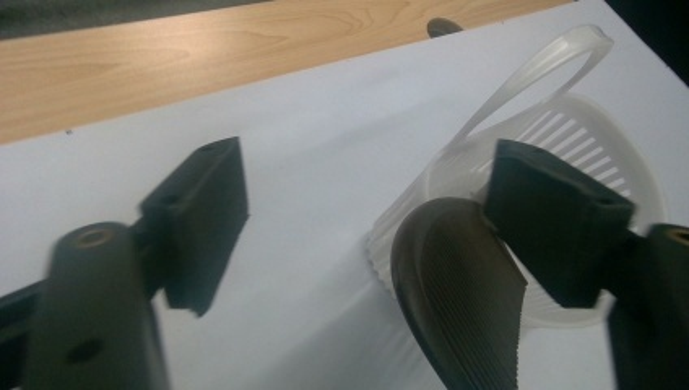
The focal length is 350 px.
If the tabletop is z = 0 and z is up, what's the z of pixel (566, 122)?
7.9 centimetres.
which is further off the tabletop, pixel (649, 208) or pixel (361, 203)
Pixel (649, 208).
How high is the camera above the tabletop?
20.7 centimetres.
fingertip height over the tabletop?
11.6 centimetres.
